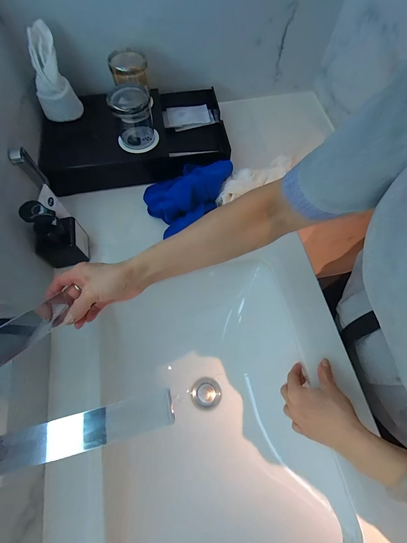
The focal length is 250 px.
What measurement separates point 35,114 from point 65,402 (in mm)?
539

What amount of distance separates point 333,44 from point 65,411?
98.1 centimetres

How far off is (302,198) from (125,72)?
1.571 feet

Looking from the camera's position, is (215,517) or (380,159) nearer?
(380,159)

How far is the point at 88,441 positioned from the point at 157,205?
14.90 inches

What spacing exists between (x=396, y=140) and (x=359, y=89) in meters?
0.53

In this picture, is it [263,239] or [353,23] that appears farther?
[353,23]

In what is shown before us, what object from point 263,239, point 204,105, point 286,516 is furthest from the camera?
point 204,105

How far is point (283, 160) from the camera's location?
0.60 m

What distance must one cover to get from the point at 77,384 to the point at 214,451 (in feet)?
0.95

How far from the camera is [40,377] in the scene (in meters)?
0.39

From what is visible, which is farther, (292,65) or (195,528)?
(292,65)

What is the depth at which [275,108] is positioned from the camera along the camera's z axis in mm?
705

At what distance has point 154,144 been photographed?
1.696 ft

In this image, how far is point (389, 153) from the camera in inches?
7.73

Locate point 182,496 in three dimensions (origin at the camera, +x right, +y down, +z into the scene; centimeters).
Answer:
(-3.7, 39.2, 43.2)

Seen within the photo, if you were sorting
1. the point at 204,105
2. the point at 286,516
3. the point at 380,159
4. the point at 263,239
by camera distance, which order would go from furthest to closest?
the point at 204,105 → the point at 286,516 → the point at 263,239 → the point at 380,159

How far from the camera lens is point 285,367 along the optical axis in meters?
0.53

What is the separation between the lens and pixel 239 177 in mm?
514

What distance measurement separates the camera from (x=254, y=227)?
1.075 feet

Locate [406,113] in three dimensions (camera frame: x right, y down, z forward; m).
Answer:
(0.149, -0.115, 0.181)

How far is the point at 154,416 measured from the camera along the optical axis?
0.27 meters

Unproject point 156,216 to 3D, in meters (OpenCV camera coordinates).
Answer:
(-0.100, -0.117, 0.527)
